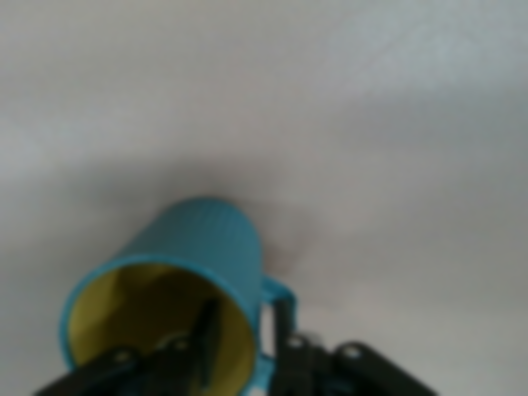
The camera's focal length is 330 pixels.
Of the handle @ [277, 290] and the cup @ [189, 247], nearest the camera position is the cup.
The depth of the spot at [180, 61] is 18.8 cm.
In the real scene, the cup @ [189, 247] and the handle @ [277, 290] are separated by 7.9 cm, point to point.
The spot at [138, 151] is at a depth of 20.1 cm.
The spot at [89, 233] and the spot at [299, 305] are 15.0 cm apart.
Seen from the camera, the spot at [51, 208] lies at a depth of 21.3 cm.
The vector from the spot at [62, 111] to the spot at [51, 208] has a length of 6.4 cm.
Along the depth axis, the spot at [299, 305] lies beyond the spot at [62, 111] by 3.1 cm.
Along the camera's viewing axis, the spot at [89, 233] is 21.7 cm out.
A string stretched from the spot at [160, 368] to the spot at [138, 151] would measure 13.8 cm.
